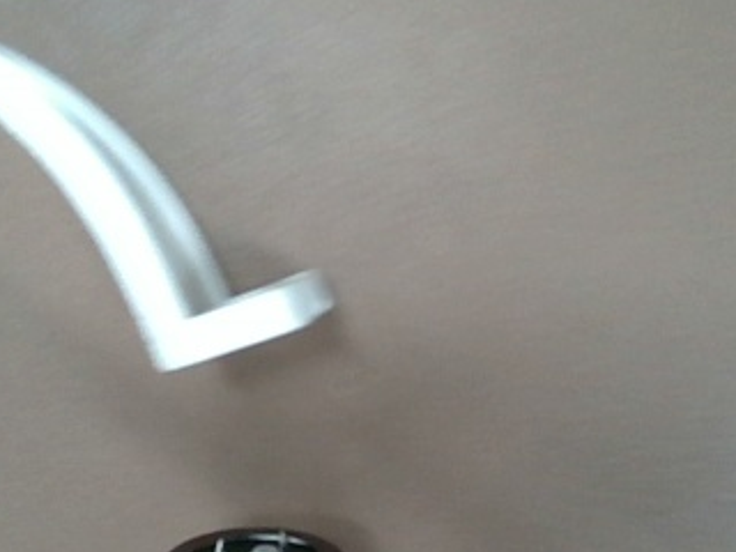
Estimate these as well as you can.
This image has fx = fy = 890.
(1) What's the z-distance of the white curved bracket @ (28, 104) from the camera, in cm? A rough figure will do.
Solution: Maybe 15cm.
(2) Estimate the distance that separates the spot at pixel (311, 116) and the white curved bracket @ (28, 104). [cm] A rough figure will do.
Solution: It's about 5cm.
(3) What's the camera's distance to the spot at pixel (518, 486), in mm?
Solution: About 169mm.
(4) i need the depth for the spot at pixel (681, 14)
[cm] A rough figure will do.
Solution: 16cm from the camera.
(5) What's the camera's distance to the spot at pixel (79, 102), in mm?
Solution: It's about 163mm away.
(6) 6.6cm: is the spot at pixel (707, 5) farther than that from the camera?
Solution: yes
